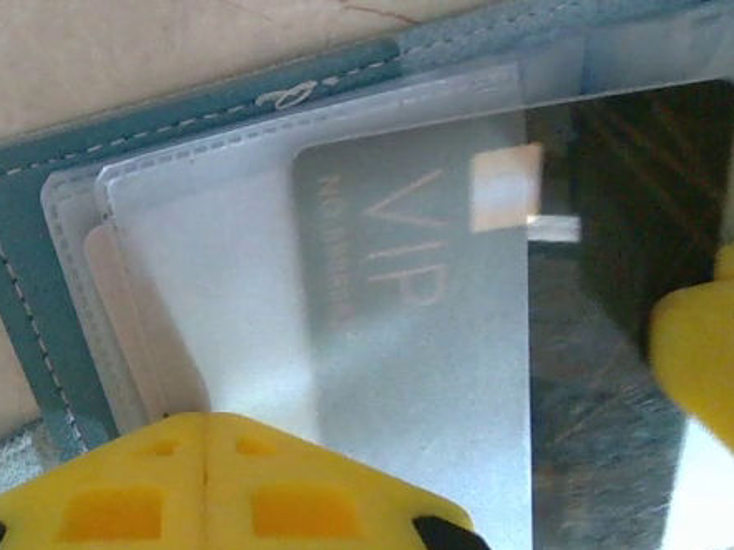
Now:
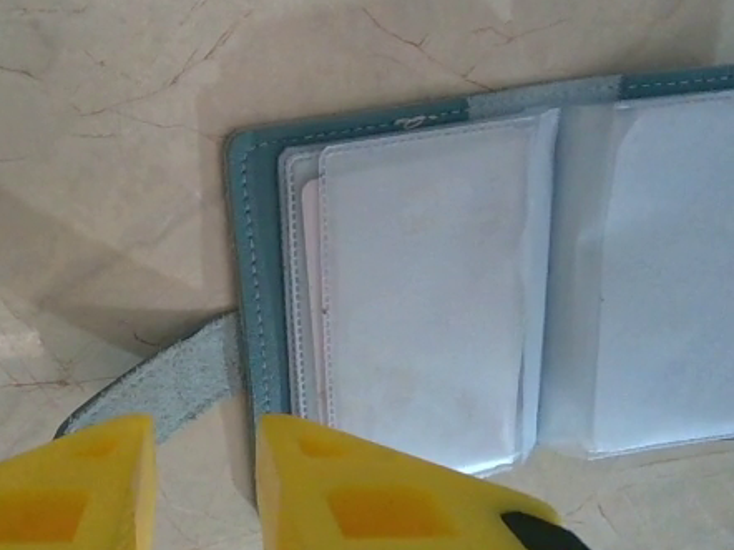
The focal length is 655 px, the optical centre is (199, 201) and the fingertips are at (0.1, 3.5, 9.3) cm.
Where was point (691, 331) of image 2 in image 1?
out of view
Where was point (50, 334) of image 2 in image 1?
out of view
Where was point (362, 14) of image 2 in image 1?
out of view
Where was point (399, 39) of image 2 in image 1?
out of view
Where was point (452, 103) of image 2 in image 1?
[366, 51]
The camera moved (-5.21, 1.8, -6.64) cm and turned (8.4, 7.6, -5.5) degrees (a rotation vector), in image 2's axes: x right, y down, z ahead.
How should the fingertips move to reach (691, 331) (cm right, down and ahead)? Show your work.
In image 1: out of view, so can't triangulate
Estimated depth ~ 16.6 cm
Right of the camera ~ 12.7 cm
Down from the camera ~ 3.3 cm
Offset = (right, down, depth) - fingertips = (12.7, 3.3, 16.6) - (0.1, 3.5, 9.3) = (12.6, -0.2, 7.3) cm
Between the fingers? no
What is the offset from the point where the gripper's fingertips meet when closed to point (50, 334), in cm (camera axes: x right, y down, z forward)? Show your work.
In image 1: out of view, so can't triangulate
Estimated depth ~ 14.1 cm
Right of the camera = (x - centre x) * depth / focal length = (50 - 199) * 14.1 / 655 = -3.2 cm
Down from the camera = (y - centre y) * depth / focal length = (334 - 201) * 14.1 / 655 = 2.9 cm
Offset = (right, down, depth) - fingertips = (-3.2, 2.9, 14.1) - (0.1, 3.5, 9.3) = (-3.3, -0.6, 4.8) cm
Between the fingers? no
